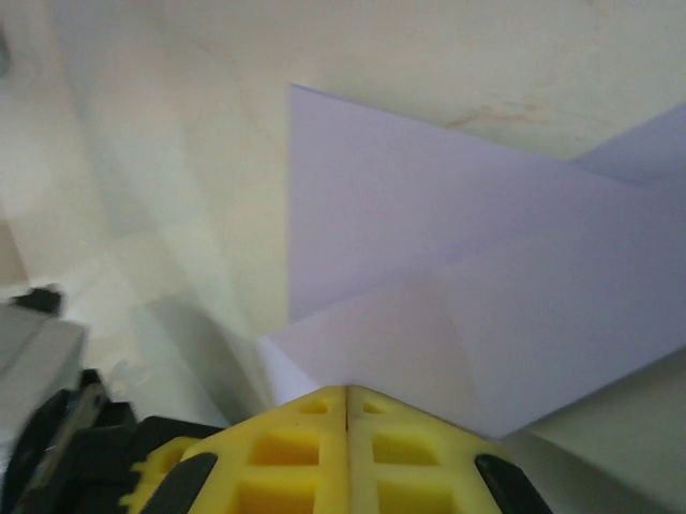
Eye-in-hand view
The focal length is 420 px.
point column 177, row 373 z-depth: 23 cm
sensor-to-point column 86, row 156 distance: 23 cm
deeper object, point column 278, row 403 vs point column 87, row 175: point column 87, row 175
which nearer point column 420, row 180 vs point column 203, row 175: point column 420, row 180
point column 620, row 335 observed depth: 6 cm
